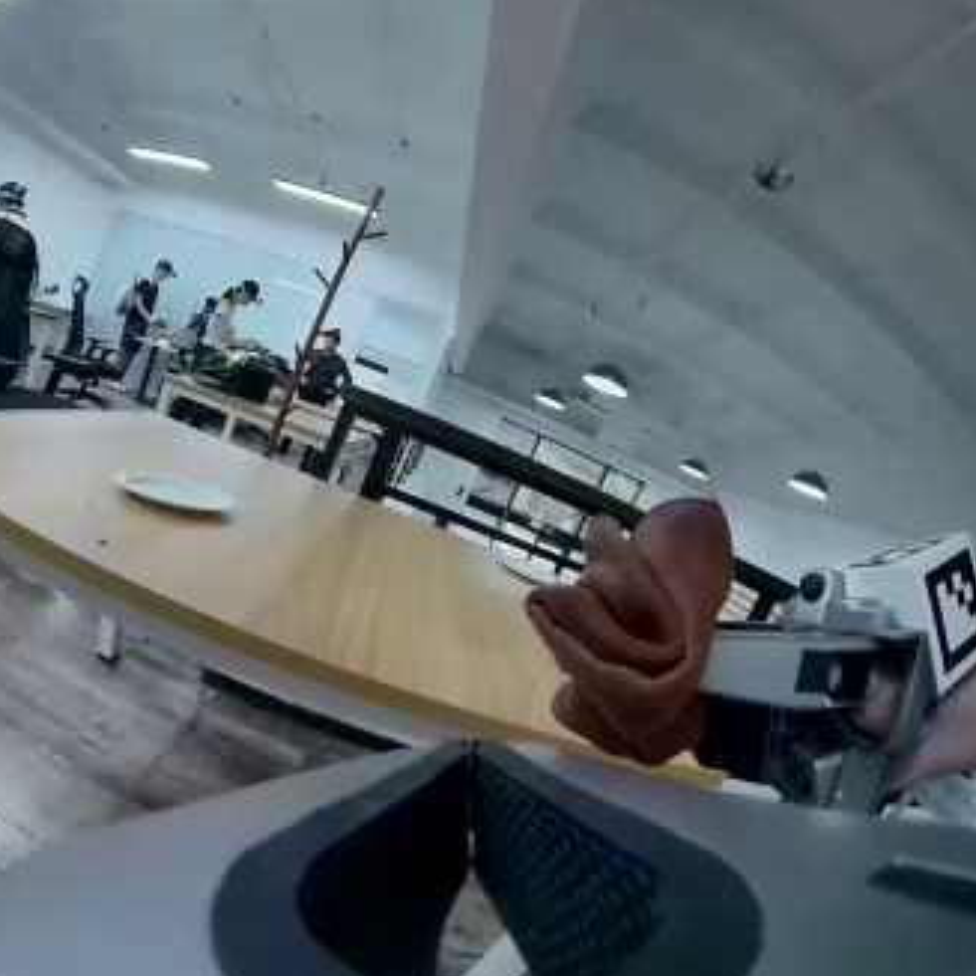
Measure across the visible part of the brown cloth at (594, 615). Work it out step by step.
Real span ≈ 7.0 cm
Endpoints: (526, 603), (711, 638)
Span in the image = √((711 − 526)² + (638 − 603)²) = 188 px
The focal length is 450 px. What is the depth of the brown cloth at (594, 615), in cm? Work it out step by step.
Depth = focal length × real span ÷ span in the image = 450 × 7.0 ÷ 188 = 16.8 cm
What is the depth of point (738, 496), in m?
6.43
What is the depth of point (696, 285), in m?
4.05
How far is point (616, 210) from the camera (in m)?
3.58
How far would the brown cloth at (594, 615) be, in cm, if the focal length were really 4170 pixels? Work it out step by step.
Depth = focal length × real span ÷ span in the image = 4170 × 7.0 ÷ 188 = 155.3 cm
